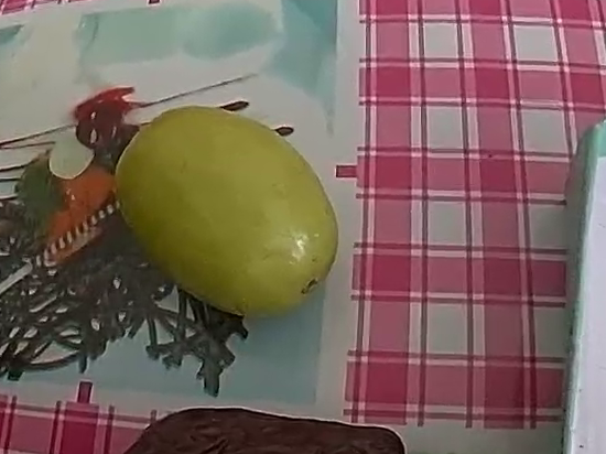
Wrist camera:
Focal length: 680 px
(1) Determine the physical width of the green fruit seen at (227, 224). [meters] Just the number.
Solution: 0.05
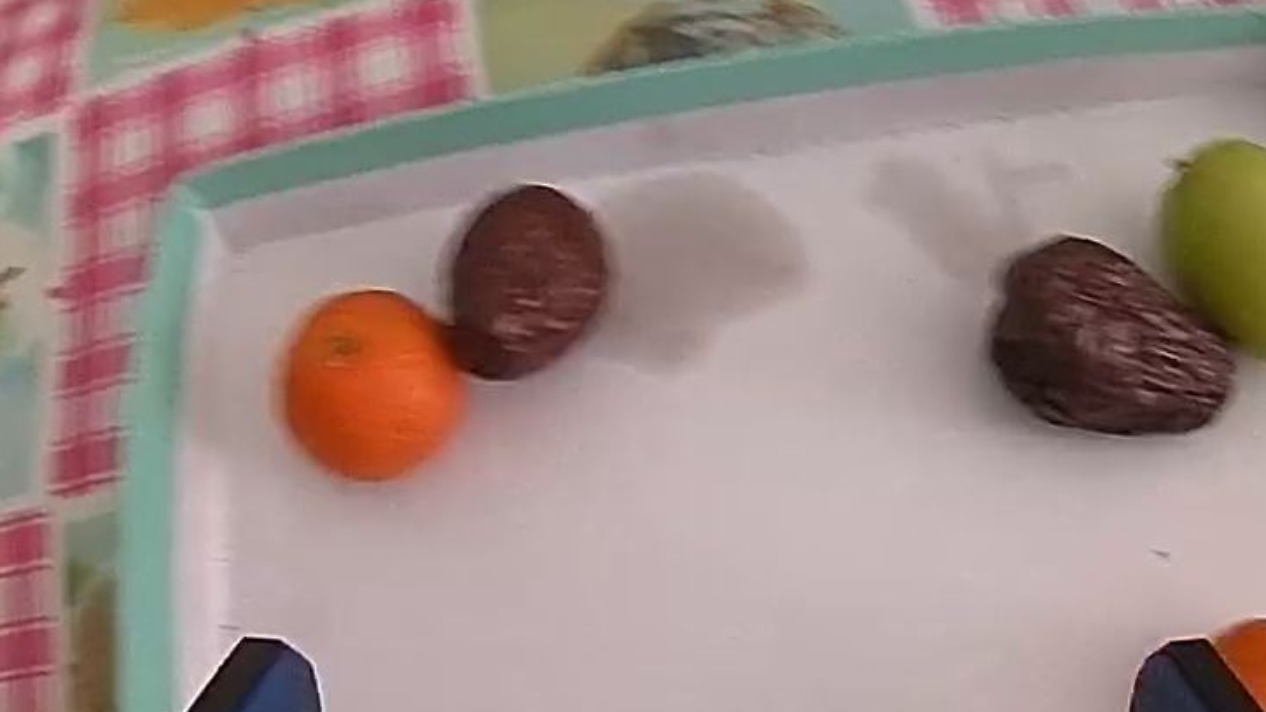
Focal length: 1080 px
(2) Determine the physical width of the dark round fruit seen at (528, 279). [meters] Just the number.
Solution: 0.03
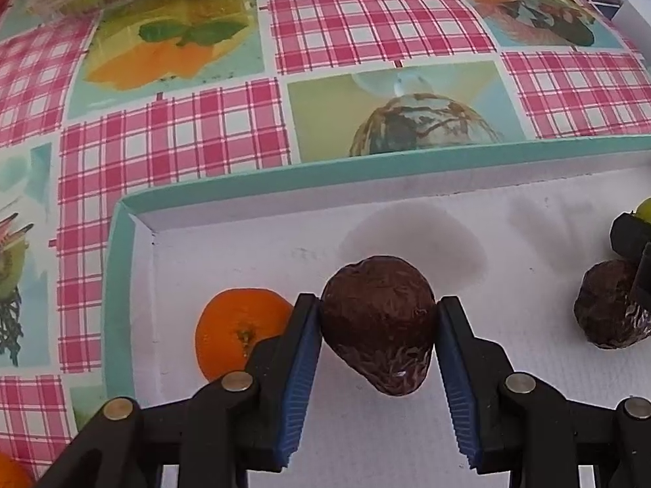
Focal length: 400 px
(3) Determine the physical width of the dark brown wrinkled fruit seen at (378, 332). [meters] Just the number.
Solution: 0.04
